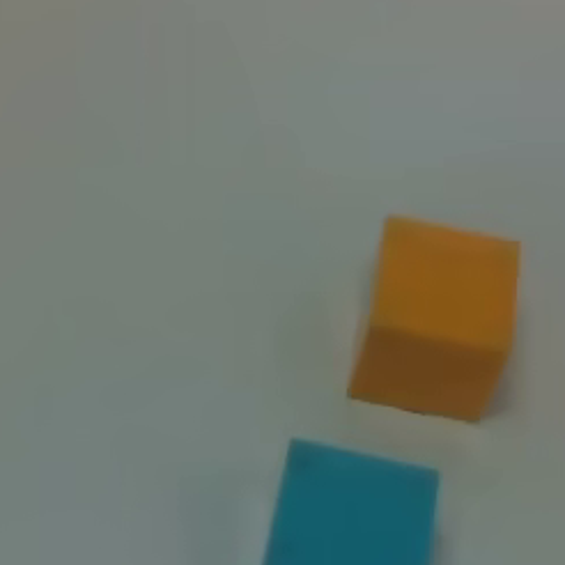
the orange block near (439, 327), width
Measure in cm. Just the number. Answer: 4.0
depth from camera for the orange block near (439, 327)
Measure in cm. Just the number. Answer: 38.3
